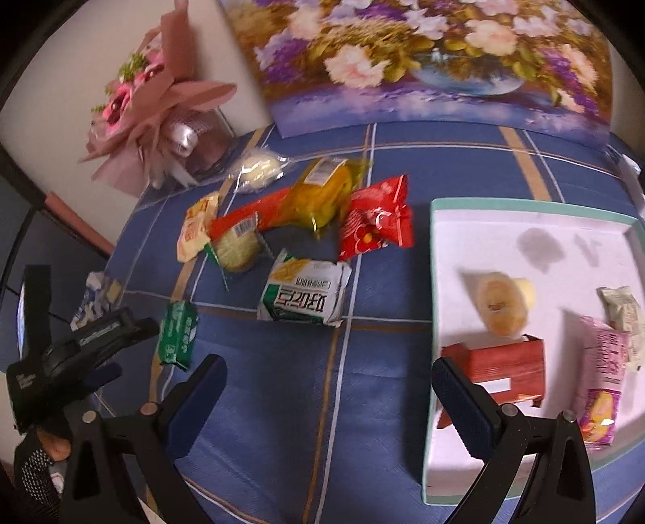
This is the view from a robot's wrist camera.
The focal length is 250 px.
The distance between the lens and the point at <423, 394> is 0.158 meters.
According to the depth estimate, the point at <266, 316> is 0.208 meters from the camera.
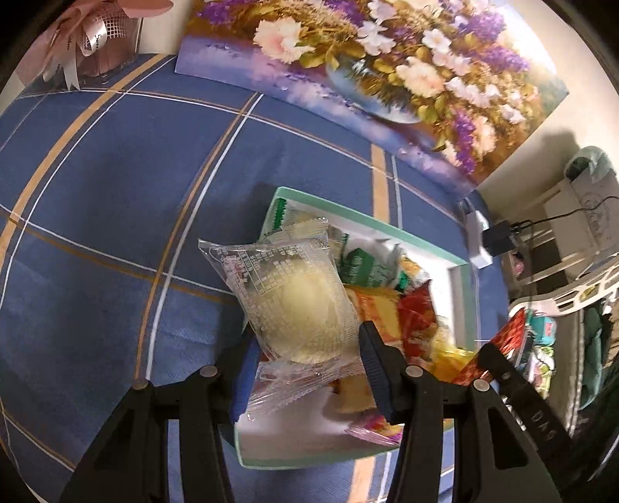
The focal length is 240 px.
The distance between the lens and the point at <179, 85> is 0.234 meters.
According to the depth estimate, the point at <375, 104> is 0.290 meters from the camera.
